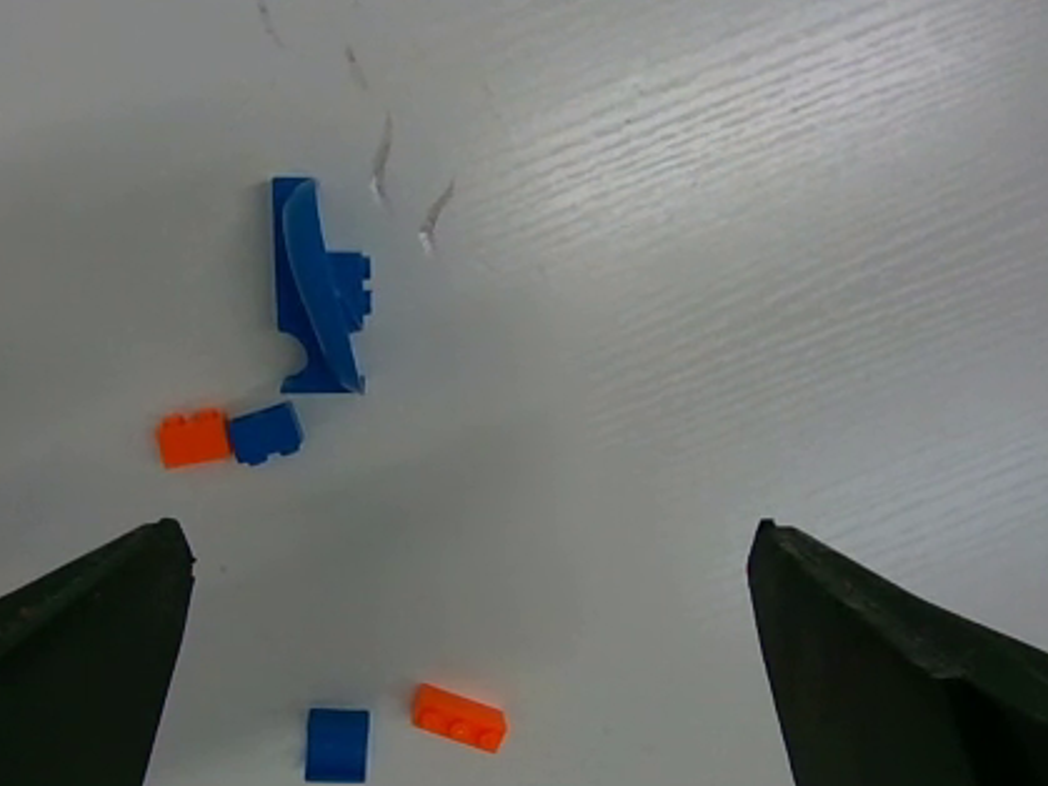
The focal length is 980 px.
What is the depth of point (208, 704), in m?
0.249
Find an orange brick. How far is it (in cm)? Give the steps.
Location: (441, 712)
Endpoints: (412, 702), (507, 735)
Apparent size = sqrt((507 - 412)^2 + (735 - 702)^2) = 101 px
Actual size ≈ 2.6 cm
Distance = focal length * actual size / apparent size = 980 * 2.6 / 101 = 25.2 cm
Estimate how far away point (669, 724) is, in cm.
26.6
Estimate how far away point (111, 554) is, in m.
0.130
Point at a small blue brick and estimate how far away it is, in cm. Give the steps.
Location: (336, 734)
Endpoints: (337, 709), (337, 782)
Apparent size = 782 - 709 = 73 px
Actual size ≈ 1.9 cm
Distance = focal length * actual size / apparent size = 980 * 1.9 / 73 = 25.5 cm
